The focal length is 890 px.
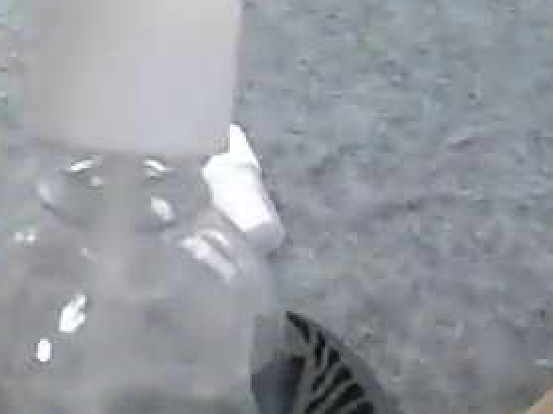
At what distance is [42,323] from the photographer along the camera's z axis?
118 mm

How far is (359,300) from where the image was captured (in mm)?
272

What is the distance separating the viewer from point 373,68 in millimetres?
333

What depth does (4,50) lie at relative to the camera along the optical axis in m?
0.31

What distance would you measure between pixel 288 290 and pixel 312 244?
0.02m

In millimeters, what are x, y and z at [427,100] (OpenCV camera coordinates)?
(53, -38, 328)

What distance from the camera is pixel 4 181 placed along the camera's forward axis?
27.5cm

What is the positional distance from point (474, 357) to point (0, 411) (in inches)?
7.03

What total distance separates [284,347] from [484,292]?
0.562ft

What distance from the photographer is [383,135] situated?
12.35 inches

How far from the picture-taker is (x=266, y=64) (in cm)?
32.6

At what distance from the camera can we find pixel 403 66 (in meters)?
0.34

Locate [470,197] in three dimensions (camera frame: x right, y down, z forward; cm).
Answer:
(6.3, -0.4, 30.4)

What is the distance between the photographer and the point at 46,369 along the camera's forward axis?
11.7cm

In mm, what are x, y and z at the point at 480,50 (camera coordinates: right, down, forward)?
(77, -60, 351)

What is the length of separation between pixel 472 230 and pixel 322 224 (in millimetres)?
48
